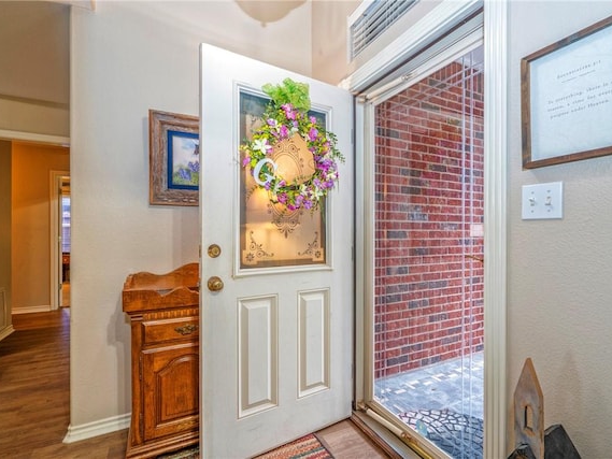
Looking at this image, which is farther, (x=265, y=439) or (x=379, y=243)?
(x=379, y=243)

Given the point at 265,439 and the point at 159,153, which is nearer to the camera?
the point at 265,439

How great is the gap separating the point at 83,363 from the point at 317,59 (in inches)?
101

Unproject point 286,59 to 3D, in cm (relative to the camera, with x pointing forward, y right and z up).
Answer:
(237, -15, 131)

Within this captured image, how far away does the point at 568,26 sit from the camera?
91cm

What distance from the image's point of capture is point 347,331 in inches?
73.5

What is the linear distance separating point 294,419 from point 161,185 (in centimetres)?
159

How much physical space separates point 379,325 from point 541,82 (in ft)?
4.98

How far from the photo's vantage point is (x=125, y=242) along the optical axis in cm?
188

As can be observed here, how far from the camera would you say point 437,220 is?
209 centimetres

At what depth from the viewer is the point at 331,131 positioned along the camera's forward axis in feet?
5.84

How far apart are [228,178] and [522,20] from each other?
1287 mm

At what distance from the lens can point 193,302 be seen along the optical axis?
65.7 inches

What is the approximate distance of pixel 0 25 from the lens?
2039 millimetres

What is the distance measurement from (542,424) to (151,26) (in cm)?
261

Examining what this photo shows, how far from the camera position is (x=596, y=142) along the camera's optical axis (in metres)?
0.84

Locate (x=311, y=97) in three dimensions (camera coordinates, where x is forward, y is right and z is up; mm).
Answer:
(1714, 31, 739)

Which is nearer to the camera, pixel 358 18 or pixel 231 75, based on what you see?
pixel 231 75

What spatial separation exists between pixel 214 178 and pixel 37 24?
176cm

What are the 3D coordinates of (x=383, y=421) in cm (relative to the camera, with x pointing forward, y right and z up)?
(176, 45, -111)

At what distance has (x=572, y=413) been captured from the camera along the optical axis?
903mm
